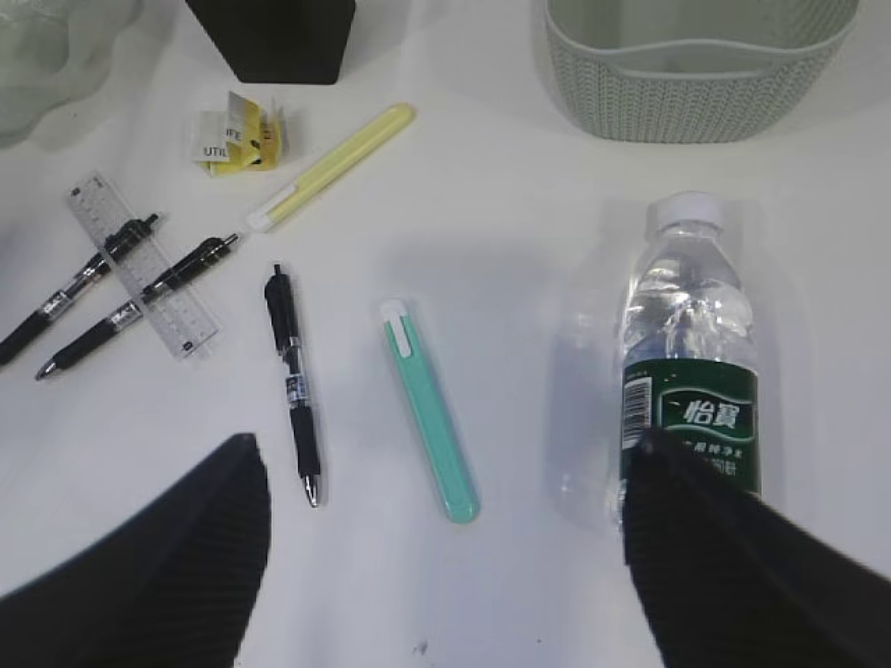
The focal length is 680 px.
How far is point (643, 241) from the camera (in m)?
0.389
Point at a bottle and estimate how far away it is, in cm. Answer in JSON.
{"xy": [685, 333], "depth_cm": 31.3}
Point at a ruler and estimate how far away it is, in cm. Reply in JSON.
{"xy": [177, 316], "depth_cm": 42.3}
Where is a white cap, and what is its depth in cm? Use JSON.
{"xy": [691, 205], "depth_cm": 34.7}
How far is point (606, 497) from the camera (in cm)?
34.3
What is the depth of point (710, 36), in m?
0.431
